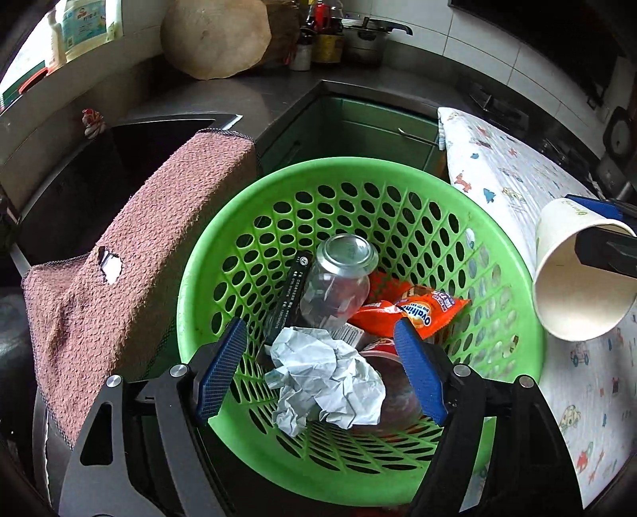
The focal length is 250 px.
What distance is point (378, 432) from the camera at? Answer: 18.1 centimetres.
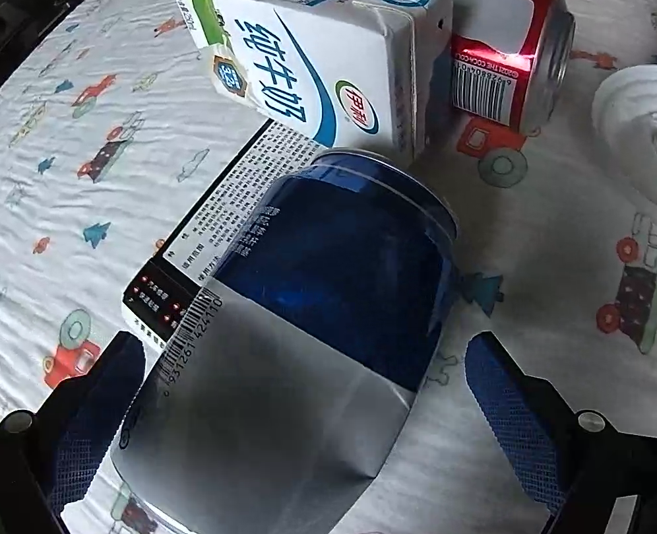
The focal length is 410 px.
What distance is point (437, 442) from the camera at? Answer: 12.5 centimetres.
